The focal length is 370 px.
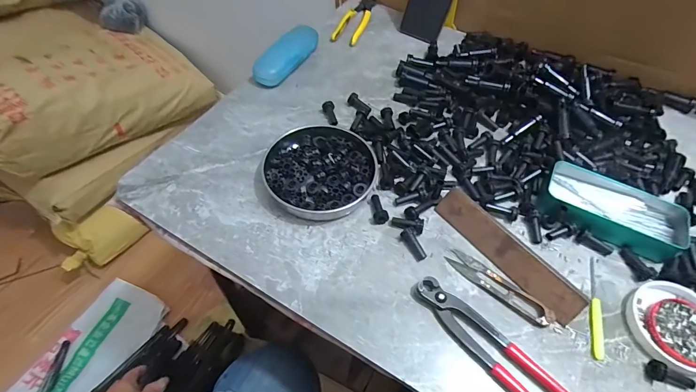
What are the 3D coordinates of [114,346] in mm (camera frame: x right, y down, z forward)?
(-718, 461, 1137)

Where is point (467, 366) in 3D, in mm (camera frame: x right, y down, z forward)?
(115, 163, 355)

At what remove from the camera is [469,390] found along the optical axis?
1.126ft

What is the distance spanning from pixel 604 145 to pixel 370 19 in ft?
1.56

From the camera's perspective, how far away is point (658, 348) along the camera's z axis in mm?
365

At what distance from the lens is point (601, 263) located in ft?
1.40

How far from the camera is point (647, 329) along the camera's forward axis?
1.231 feet

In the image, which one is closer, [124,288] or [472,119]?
[472,119]

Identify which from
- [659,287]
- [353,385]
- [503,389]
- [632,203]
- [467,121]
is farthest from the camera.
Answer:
[353,385]

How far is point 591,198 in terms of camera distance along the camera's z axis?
0.47 metres

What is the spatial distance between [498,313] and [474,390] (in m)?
0.08

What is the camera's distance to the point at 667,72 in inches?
23.85

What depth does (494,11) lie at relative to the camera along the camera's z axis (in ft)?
2.24

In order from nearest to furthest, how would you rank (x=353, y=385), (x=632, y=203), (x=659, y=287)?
(x=659, y=287) → (x=632, y=203) → (x=353, y=385)

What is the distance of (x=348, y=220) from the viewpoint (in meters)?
0.45

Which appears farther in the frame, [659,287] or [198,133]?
[198,133]

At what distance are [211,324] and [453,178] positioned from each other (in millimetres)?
915

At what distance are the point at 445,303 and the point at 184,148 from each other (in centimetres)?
38.8

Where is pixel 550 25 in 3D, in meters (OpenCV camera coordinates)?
(0.366, -0.308, 0.669)

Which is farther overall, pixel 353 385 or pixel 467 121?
pixel 353 385

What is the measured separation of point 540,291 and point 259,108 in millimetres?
445

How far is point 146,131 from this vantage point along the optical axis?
1.18m

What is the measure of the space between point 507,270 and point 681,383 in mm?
179
